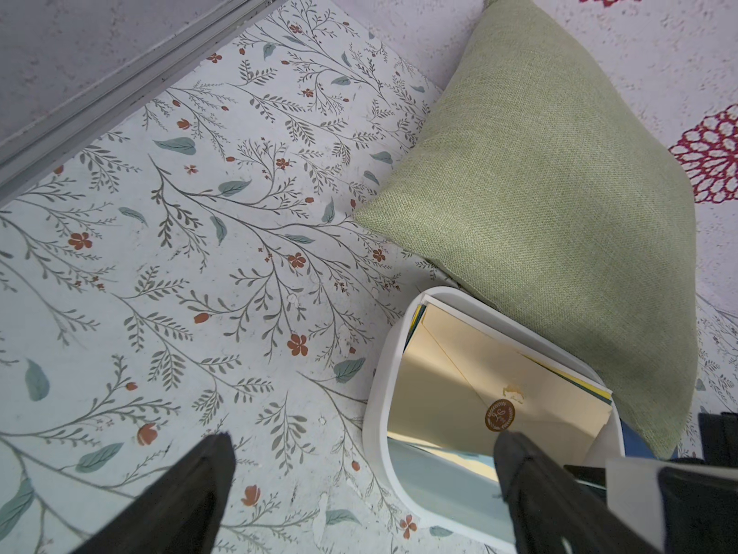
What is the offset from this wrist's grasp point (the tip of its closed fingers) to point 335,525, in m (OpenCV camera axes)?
(-0.027, 0.124, 0.138)

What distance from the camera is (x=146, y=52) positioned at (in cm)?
35.8

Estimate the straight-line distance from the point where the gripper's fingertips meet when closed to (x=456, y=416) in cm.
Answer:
17.8

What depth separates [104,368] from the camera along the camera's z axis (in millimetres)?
215

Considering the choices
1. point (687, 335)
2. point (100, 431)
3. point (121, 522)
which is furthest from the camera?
point (687, 335)

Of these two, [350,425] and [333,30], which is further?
[333,30]

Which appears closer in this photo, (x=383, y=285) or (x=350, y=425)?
(x=350, y=425)

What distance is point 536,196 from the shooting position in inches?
10.20

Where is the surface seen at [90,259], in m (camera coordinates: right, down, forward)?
(-0.208, -0.013, 0.234)

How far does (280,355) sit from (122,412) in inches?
4.19

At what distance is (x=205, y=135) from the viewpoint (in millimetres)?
308

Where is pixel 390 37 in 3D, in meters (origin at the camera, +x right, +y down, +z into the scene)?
(0.036, -0.372, 0.509)

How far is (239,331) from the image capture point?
0.255 metres

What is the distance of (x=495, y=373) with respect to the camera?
257 mm

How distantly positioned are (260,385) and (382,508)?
0.134 meters

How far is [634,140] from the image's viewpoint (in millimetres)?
326

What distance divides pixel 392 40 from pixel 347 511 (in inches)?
23.66

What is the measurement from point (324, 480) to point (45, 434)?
18.0 centimetres

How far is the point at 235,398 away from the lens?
237 mm

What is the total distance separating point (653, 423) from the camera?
0.302 m

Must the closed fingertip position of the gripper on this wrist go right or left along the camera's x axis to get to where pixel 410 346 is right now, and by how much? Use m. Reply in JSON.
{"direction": "right", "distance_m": 0.030}

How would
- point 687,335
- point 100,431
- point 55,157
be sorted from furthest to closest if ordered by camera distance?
1. point 687,335
2. point 55,157
3. point 100,431

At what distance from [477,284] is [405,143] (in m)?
0.231

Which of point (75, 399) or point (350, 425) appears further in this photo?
point (350, 425)

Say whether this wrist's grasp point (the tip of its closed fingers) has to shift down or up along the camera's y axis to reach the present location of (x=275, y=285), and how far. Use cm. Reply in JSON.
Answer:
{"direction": "up", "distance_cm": 4.3}

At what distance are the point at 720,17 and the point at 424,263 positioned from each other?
447 mm

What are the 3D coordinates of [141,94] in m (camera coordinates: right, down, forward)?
(-0.221, -0.166, 0.303)
